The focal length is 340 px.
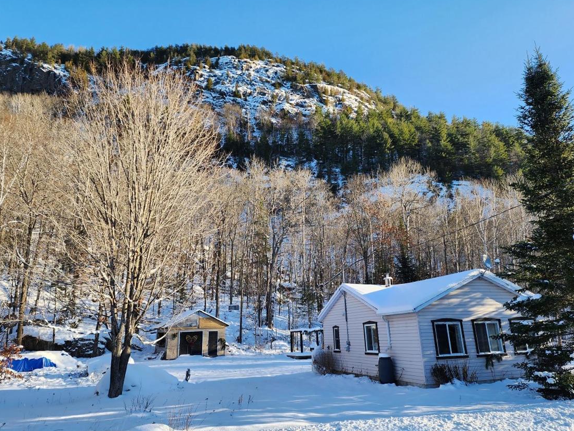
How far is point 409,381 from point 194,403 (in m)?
7.28

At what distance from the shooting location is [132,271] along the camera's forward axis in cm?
855

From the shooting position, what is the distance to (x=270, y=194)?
33233mm

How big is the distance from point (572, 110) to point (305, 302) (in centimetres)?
2776

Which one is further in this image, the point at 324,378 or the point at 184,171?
the point at 324,378

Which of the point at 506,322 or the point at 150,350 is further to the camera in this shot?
the point at 150,350

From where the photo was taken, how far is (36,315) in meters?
23.8

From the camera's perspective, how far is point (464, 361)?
39.2 ft

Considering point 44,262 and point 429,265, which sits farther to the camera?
point 429,265

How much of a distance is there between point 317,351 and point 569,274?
460 inches

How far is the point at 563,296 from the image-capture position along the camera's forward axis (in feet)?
30.5

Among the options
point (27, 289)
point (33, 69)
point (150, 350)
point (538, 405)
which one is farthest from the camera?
point (33, 69)

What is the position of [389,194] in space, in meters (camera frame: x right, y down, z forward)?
(11.86, -2.39, 39.13)

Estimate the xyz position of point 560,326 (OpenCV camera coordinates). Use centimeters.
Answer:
(724, 293, 889)

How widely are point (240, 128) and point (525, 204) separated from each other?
68.1 metres

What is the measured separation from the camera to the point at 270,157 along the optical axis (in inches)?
2447

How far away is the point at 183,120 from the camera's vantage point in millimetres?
9865

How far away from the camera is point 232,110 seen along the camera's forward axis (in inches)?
3062

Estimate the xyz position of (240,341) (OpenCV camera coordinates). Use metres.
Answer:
(-3.95, 10.69, 28.81)

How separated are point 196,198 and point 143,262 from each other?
3130 mm

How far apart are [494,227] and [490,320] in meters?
23.5

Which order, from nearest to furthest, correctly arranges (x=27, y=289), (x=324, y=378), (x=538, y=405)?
(x=538, y=405), (x=324, y=378), (x=27, y=289)

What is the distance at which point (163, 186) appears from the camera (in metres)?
8.91
